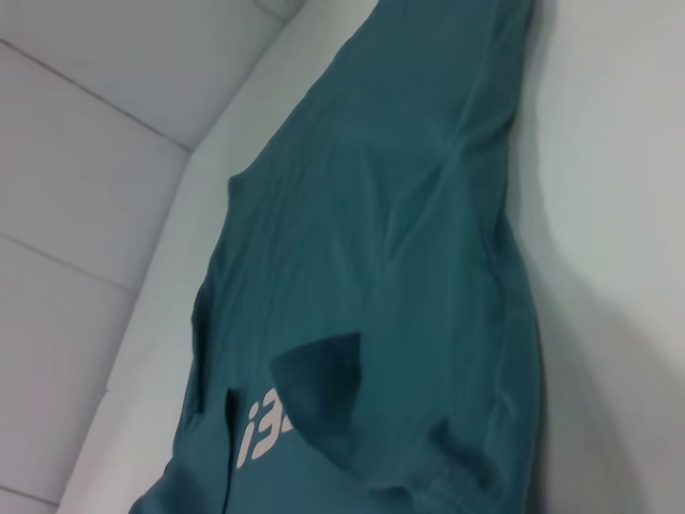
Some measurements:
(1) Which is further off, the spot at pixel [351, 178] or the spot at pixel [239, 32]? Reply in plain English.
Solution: The spot at pixel [239, 32], it's more distant.
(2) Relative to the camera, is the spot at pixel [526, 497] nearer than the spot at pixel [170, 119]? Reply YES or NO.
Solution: YES.
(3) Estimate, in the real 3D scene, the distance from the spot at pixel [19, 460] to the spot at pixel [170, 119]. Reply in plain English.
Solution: They're about 722 mm apart.
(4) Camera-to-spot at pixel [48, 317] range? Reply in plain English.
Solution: Close to 1093 mm.
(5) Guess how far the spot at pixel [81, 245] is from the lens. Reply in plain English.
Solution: I'd say 1187 mm.
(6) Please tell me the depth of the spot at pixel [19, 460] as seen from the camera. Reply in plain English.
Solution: Its depth is about 972 mm.
